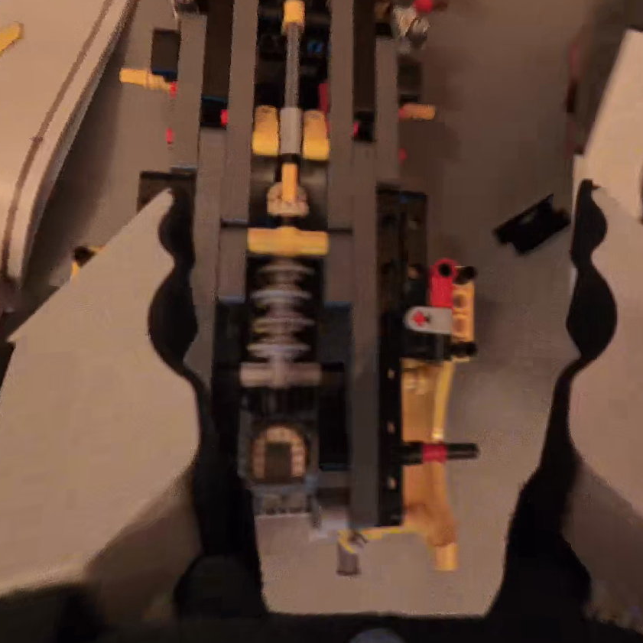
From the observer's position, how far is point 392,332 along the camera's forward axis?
0.192m

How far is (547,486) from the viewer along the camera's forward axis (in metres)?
0.248

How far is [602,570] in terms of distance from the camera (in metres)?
0.072

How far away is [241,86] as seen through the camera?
0.192 meters

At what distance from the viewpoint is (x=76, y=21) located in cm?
24.3

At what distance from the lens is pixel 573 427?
7.4cm

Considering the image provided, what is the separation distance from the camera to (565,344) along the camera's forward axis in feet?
0.872

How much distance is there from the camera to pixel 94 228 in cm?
24.4

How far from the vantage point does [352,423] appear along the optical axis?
7.34 inches
